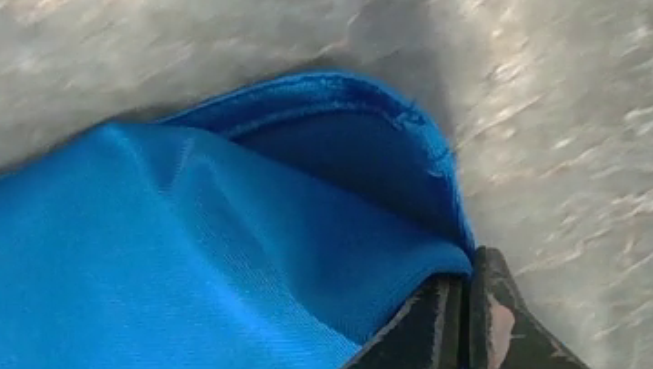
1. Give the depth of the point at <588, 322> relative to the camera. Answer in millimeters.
About 187 mm.
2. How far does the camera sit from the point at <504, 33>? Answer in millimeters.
The camera is 146 mm from the point at <504, 33>.
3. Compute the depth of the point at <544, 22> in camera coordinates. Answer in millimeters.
It's 145 mm away.
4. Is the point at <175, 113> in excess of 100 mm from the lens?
yes
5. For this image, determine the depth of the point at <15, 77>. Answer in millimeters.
It's 152 mm away.
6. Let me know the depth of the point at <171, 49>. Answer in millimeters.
Approximately 149 mm.
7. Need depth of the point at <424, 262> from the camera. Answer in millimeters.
I'd say 152 mm.
